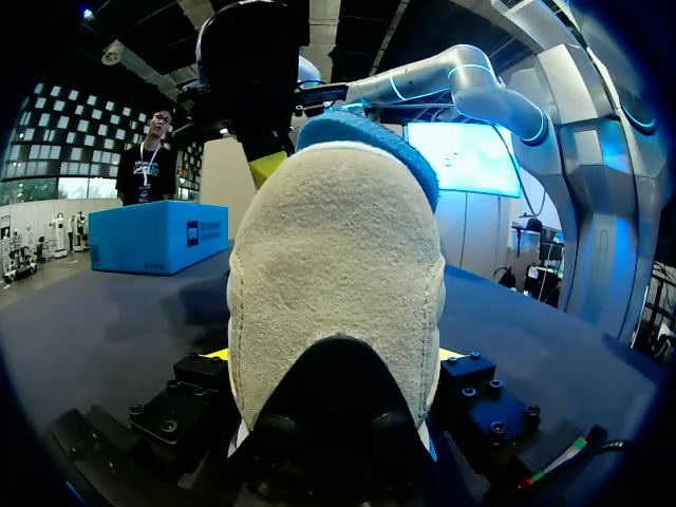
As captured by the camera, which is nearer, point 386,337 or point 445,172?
point 386,337

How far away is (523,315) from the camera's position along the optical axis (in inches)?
8.51

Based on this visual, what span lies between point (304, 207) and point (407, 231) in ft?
0.11

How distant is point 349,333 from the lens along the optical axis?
0.06m

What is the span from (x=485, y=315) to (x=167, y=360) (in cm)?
33.9

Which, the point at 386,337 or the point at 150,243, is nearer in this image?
the point at 386,337

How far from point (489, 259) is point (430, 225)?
2.77 metres

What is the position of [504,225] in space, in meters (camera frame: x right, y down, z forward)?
(2.159, -0.426, 2.253)

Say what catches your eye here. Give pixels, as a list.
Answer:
- blue underside (365, 136)

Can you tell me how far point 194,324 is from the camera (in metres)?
0.19

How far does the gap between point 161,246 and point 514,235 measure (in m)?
3.27

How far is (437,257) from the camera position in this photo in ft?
0.24

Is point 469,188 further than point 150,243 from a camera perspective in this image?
Yes

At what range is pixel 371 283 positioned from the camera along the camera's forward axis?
6.6 centimetres

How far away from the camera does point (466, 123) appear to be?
1490 mm

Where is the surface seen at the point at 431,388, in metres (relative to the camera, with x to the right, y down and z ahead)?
(0.036, 0.048, 0.068)

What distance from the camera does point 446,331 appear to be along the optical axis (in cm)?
20.2

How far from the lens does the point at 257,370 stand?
63 millimetres
